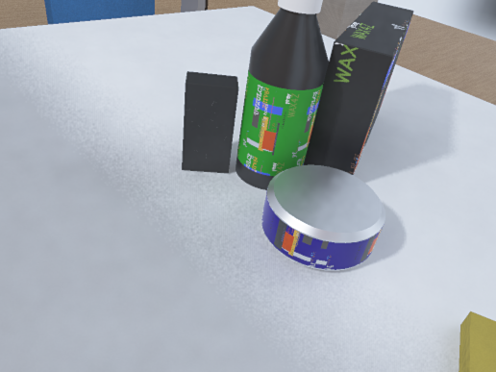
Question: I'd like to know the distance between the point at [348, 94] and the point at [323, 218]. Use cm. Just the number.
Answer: 11.0

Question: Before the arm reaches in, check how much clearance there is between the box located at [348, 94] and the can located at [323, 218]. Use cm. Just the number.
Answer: 2.8

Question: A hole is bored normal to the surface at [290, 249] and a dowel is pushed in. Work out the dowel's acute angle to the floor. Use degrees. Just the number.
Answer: 0

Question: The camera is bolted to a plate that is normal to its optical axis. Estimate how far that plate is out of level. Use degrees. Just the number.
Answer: 54

